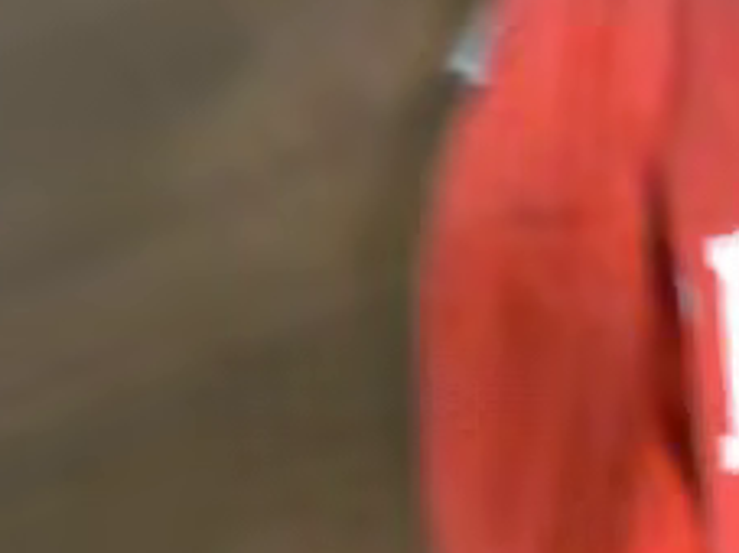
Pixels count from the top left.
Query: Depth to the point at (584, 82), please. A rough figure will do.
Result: Approximately 200 millimeters
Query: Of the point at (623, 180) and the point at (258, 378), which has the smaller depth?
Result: The point at (623, 180)
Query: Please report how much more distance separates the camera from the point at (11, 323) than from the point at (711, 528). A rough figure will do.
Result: Approximately 104 millimeters
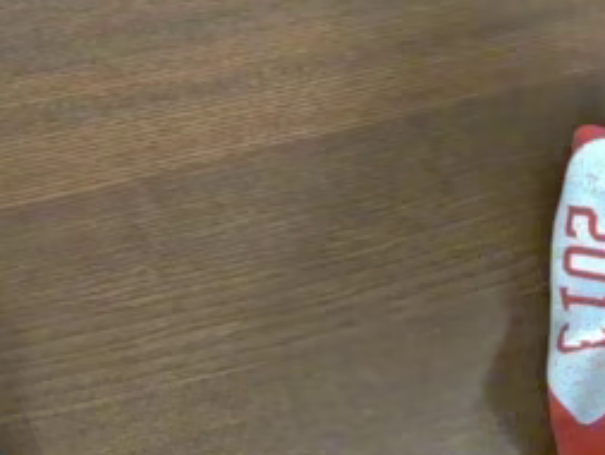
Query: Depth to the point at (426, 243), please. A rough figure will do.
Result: Approximately 409 millimeters
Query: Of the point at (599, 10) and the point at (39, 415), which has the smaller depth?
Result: The point at (39, 415)
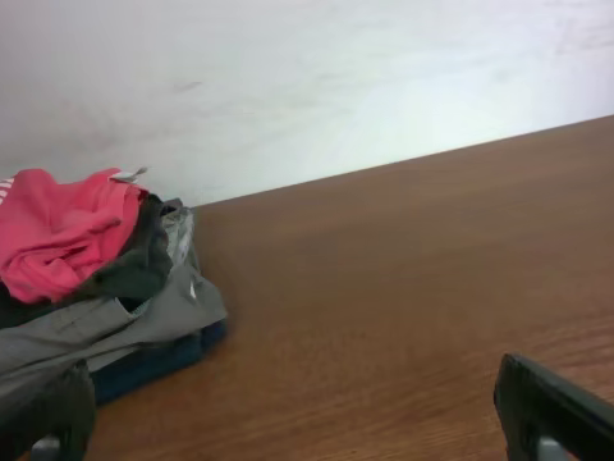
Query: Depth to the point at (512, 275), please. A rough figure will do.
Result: Approximately 370 millimeters
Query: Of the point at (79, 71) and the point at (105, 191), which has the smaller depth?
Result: The point at (105, 191)
